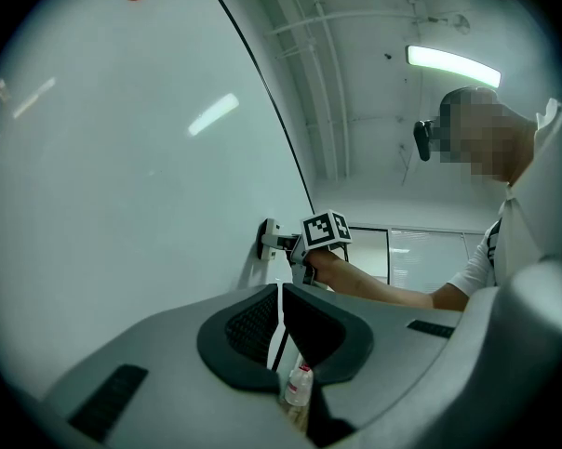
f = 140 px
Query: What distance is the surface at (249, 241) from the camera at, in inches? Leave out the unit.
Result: 13
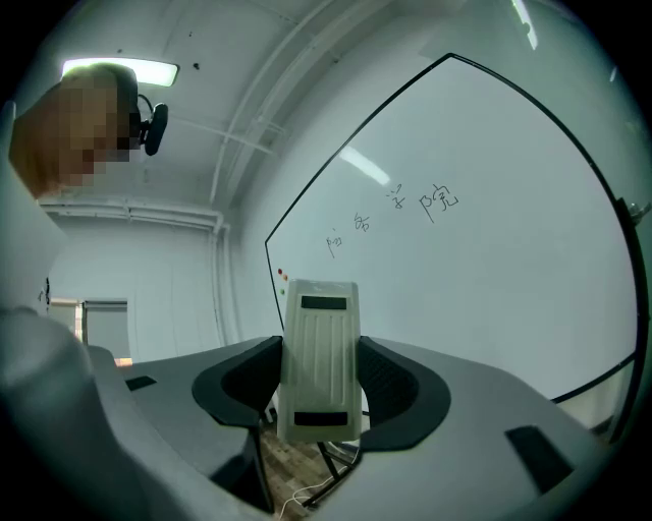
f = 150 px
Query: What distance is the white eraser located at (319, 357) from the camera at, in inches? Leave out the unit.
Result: 4
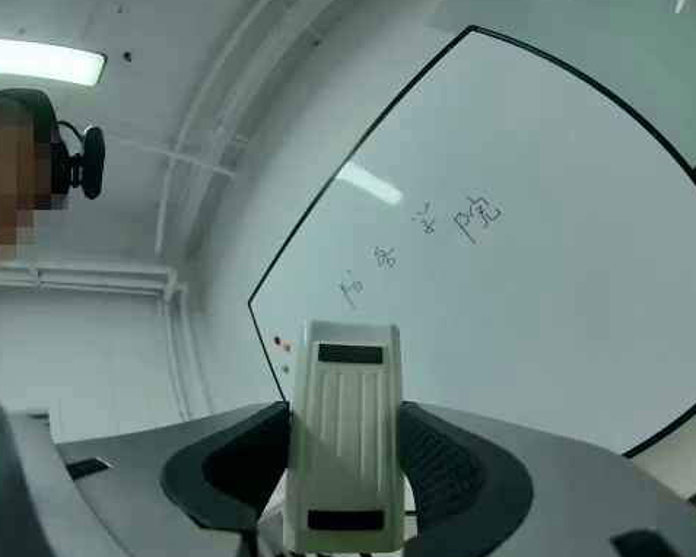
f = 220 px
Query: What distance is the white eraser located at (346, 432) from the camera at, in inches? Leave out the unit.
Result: 4
